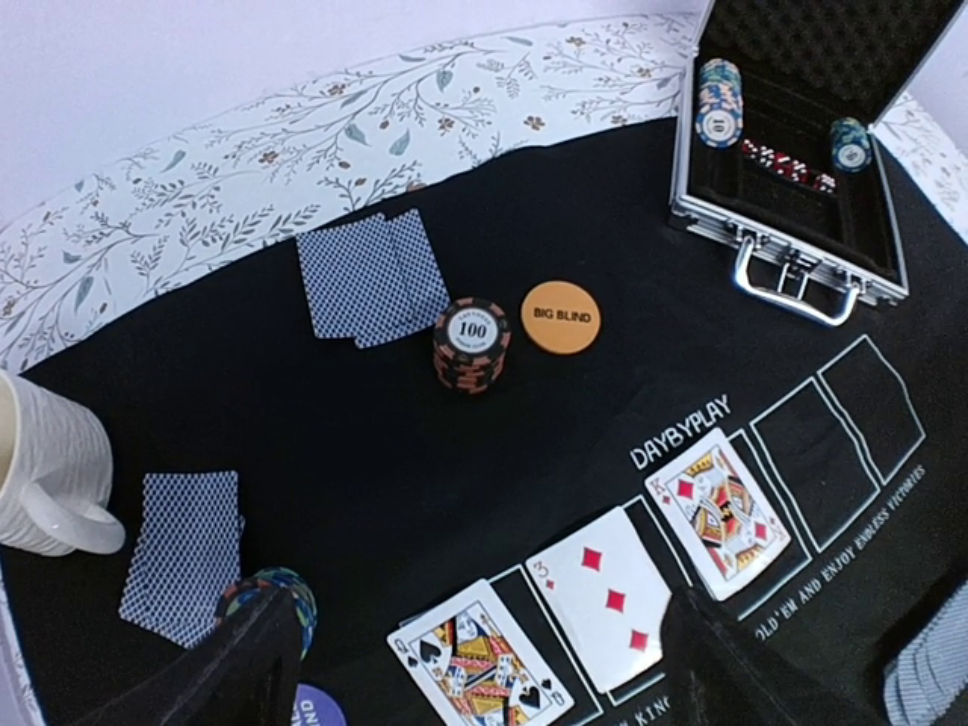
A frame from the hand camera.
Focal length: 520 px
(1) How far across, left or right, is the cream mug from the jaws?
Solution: Left by 22.4 cm
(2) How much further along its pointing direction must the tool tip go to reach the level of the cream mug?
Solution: Around 10.1 cm
